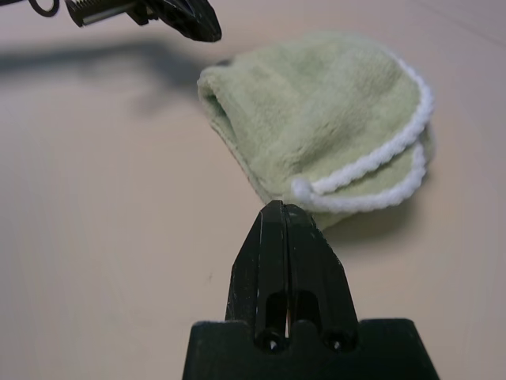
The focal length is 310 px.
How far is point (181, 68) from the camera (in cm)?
30.1
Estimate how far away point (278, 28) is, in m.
0.36
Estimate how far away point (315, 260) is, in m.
0.09
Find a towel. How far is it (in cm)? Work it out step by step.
Pixel: (316, 126)
Endpoints: (243, 170), (413, 70)
Span in pixels = sqrt((413 - 243)^2 + (170 - 70)^2) = 197 px
Real span ≈ 13.0 cm
Distance from the camera = focal length * real span / span in pixels = 310 * 13.0 / 197 = 20.5 cm
